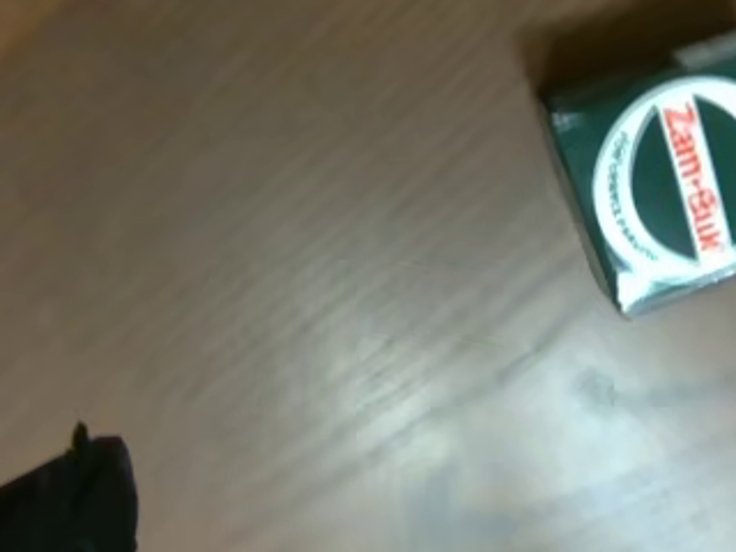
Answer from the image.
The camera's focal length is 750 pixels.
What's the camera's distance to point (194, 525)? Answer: 27.5 cm
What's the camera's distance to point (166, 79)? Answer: 21.2 cm
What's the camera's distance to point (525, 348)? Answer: 24.0 cm
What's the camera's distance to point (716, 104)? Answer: 17.9 cm
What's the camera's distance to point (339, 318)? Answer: 23.9 cm
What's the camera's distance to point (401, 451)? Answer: 25.9 cm
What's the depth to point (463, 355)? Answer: 24.3 cm
